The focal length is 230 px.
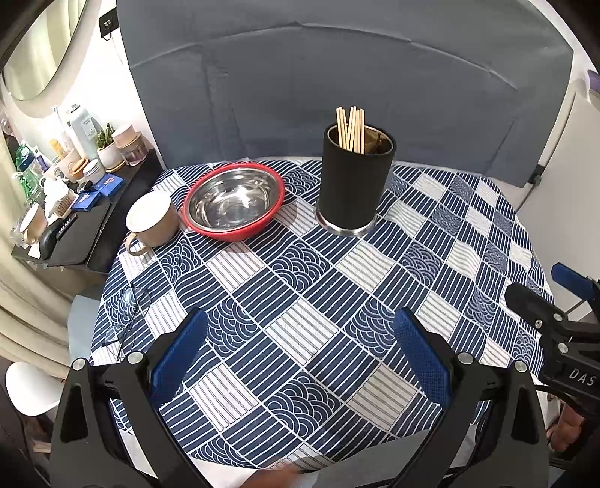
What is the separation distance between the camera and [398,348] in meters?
0.281

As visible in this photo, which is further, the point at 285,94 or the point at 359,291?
the point at 285,94

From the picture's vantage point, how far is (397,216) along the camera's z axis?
41.7cm

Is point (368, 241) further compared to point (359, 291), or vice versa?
point (368, 241)

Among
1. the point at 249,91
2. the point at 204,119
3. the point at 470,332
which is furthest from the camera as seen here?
the point at 204,119

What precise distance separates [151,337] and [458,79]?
76.1cm

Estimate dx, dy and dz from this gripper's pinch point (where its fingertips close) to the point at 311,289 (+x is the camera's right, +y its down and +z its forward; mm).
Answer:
(18, 32, 206)

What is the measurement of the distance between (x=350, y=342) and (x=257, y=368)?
0.423 ft

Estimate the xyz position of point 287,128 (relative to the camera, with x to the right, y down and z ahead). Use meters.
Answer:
(-0.027, -0.254, 0.463)

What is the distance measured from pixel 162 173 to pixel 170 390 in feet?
1.997

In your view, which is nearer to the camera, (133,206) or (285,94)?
(133,206)

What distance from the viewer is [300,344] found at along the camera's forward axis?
289 millimetres

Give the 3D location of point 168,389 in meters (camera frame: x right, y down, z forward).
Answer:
(-0.050, 0.055, 0.064)

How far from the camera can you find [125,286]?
1.087ft

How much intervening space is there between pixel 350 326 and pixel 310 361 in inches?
2.95

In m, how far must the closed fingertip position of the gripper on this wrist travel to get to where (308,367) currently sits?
0.188

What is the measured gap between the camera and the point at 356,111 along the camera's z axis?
313mm

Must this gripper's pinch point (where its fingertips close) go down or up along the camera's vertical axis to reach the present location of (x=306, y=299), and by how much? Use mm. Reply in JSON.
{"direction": "down", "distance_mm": 45}

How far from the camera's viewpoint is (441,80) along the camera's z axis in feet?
1.067

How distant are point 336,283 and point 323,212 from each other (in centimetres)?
12.7

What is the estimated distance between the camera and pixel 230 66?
335 millimetres

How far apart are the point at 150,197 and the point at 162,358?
0.395 metres

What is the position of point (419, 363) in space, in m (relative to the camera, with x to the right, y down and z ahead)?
(0.051, 0.051, 0.080)

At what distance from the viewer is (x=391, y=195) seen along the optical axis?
45.0cm

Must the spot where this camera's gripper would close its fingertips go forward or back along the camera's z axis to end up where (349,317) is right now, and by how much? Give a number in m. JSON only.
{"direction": "forward", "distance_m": 0.181}

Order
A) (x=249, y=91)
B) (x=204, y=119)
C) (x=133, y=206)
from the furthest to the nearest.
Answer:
(x=204, y=119) → (x=249, y=91) → (x=133, y=206)

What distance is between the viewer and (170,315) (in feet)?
1.004
